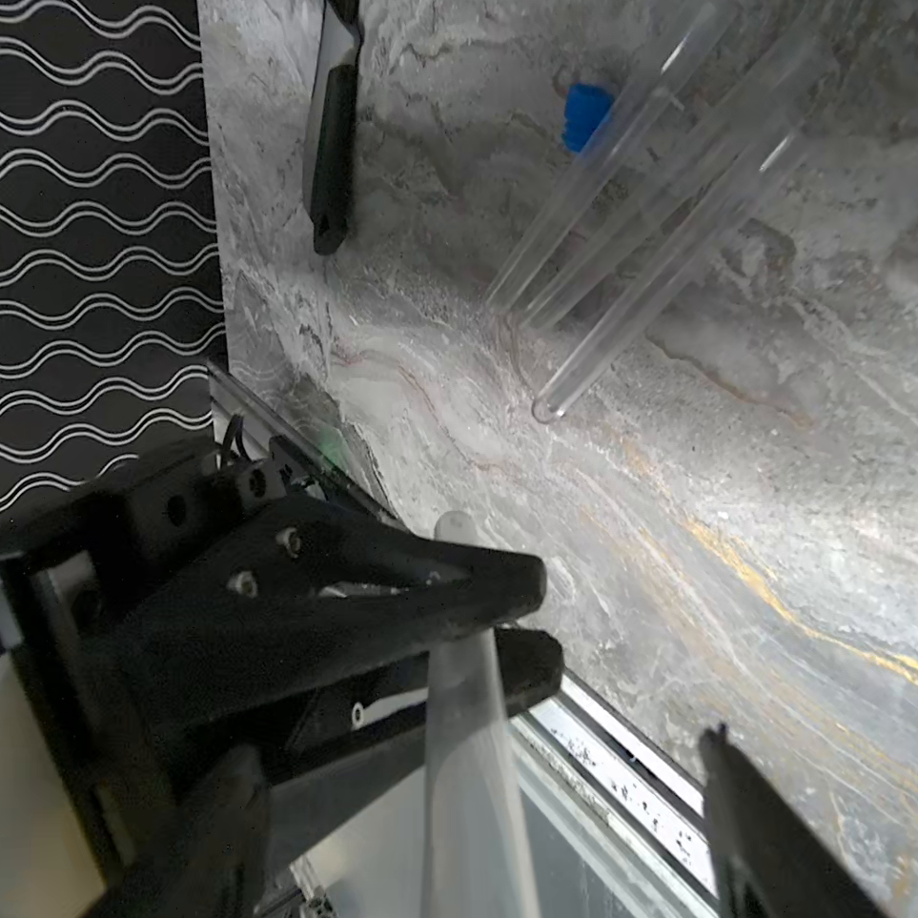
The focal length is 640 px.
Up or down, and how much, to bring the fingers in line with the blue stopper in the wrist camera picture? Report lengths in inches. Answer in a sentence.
Aligning the fingers with the blue stopper, as seen in the wrist camera, takes a vertical move of 3.2 inches up.

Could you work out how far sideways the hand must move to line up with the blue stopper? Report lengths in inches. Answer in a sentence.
The arm's lateral step to align the jaws with the blue stopper is 1.3 inches to the right.

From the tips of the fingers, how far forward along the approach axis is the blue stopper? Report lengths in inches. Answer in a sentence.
In the gripper's forward direction, the gap from the tips to the blue stopper measures 8.0 inches.

